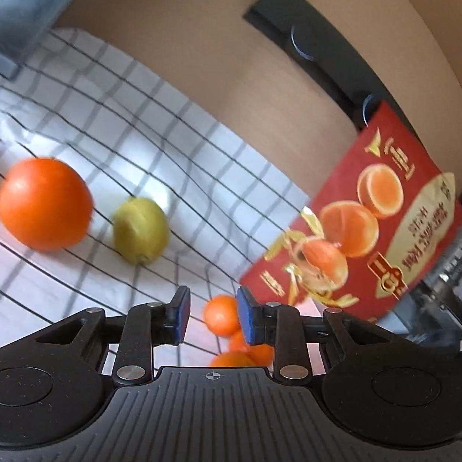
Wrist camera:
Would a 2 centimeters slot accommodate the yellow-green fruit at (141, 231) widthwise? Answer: No
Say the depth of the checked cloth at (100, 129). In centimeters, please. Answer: 28.3
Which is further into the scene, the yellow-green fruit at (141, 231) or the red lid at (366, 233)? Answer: red lid
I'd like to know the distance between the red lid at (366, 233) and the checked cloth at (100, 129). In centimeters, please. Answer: 36.2
